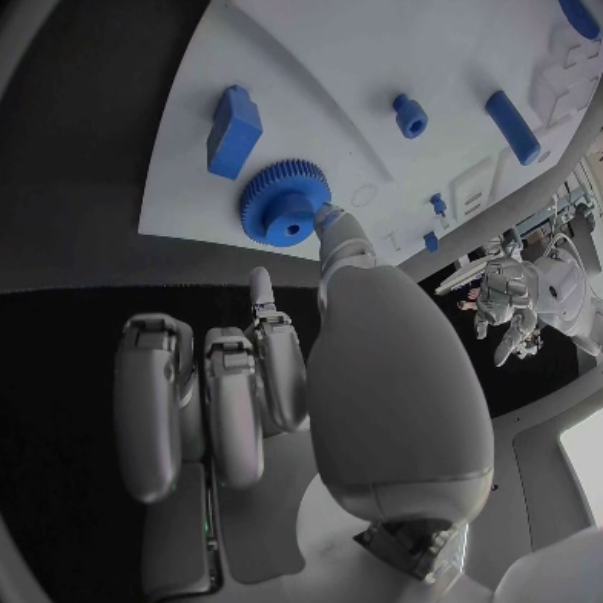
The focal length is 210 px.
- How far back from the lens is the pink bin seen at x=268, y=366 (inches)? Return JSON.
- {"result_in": null}
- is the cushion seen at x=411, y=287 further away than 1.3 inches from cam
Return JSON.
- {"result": null}
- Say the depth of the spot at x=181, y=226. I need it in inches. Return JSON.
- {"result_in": 4.7}
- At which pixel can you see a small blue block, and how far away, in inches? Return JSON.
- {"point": [235, 128], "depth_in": 2.2}
